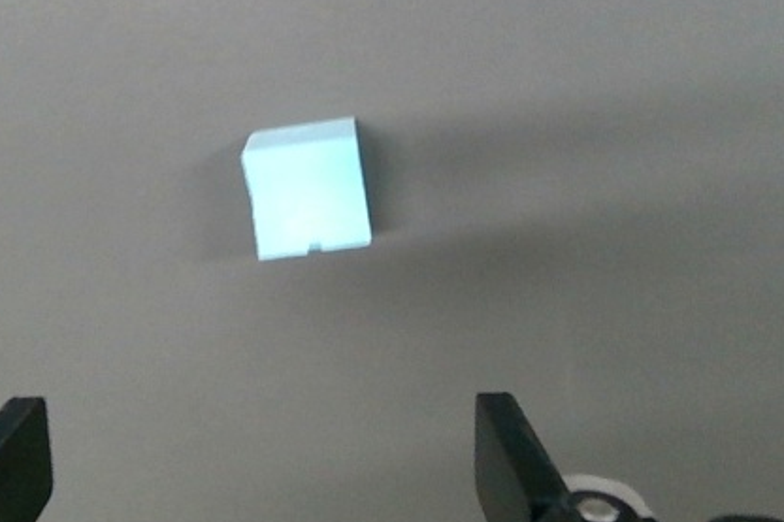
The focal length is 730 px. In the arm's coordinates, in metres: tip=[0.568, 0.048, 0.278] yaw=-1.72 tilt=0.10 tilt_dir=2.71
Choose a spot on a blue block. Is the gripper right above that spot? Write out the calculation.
Blue block: pixel (310, 189)
Spot straight below the gripper: (302, 211)
Offset right in the picture ≈ 0.003 m
Offset up in the picture ≈ 0.011 m
Picture right, in the arm's axes = (cos(yaw), sin(yaw)) = (cos(-1.72), sin(-1.72)) = (-0.149, -0.989)
Picture up, in the arm's axes = (-sin(yaw), cos(yaw)) = (0.989, -0.149)
Move = offset right · picture right + offset up · picture up = 0.003 · (-0.149, -0.989) + 0.011 · (0.989, -0.149) = (0.010, -0.005) m
Target = tip + move = (0.568, 0.048) + (0.010, -0.005) = (0.578, 0.043) m
Distance to move = √(0.010² + (-0.005)²) = 0.011 m
Lined up (within 0.02 m)? 0.011 < 0.02, so yes
